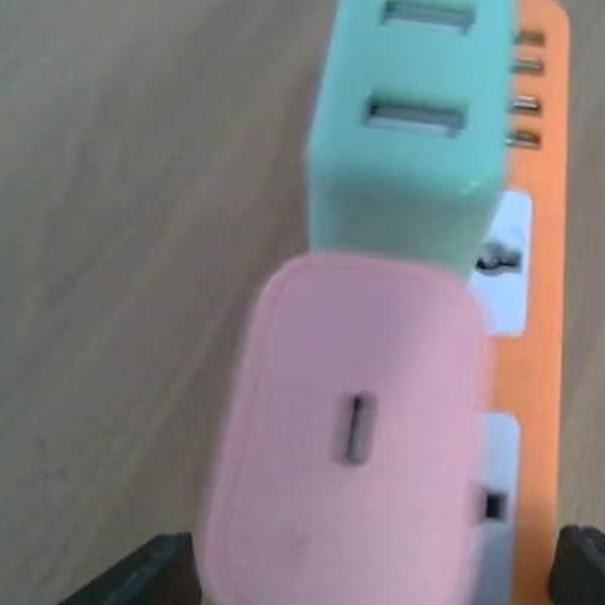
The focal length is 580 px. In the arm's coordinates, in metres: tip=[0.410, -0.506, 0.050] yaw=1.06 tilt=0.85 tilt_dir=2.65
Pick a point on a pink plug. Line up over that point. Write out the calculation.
Pink plug: at (350, 460)
Spot straight below the gripper: (374, 569)
Gap right in the image ≈ -0.001 m
Gap up in the image ≈ 0.008 m
Image right, in the arm's axes = (cos(yaw), sin(yaw)) = (cos(1.06), sin(1.06)) = (0.489, 0.872)
Image up, in the arm's axes = (-sin(yaw), cos(yaw)) = (-0.872, 0.489)
Move = gap right * image right + gap up * image up = -0.001 * (0.489, 0.872) + 0.008 * (-0.872, 0.489) = (-0.007, 0.003) m
Target = tip + move = (0.410, -0.506) + (-0.007, 0.003) = (0.403, -0.503) m
Length of the move = sqrt((-0.007)^2 + 0.003^2) = 0.008 m
Already lined up (within 0.02 m)? 0.008 < 0.02, so yes
